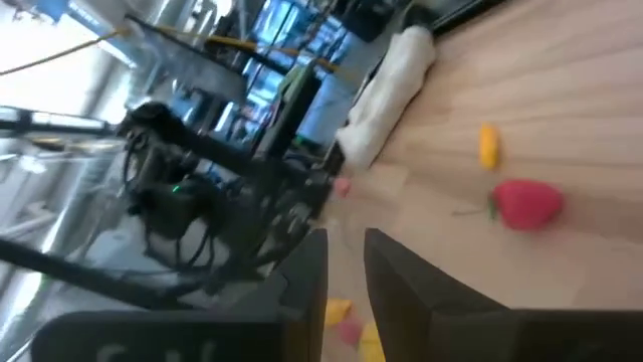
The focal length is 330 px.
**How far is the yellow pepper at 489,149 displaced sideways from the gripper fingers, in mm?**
Around 153 mm right.

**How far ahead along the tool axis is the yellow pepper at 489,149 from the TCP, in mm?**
I'd say 207 mm.

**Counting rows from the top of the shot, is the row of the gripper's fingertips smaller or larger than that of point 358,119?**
The row number is larger for the gripper's fingertips.

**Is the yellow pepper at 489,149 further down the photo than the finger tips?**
No.

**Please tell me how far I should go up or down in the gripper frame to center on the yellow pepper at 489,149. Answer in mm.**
Go 24 mm down.

